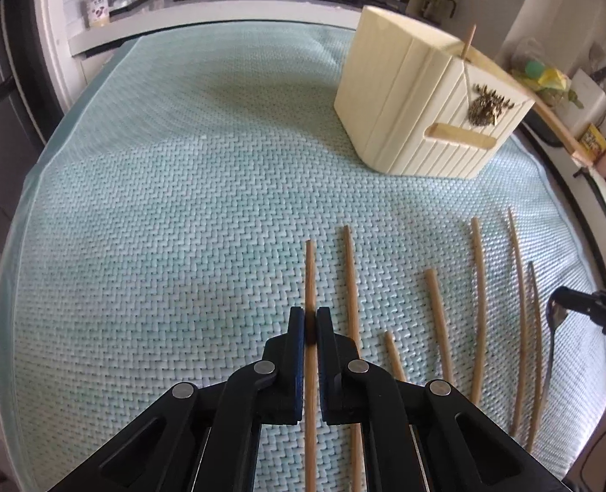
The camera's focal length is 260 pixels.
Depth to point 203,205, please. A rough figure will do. around 7 inches
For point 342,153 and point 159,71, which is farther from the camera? point 159,71
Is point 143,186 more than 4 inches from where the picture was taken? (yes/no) yes
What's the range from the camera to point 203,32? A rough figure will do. around 14 inches
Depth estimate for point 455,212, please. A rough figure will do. around 9 inches
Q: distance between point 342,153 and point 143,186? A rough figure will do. around 7 inches
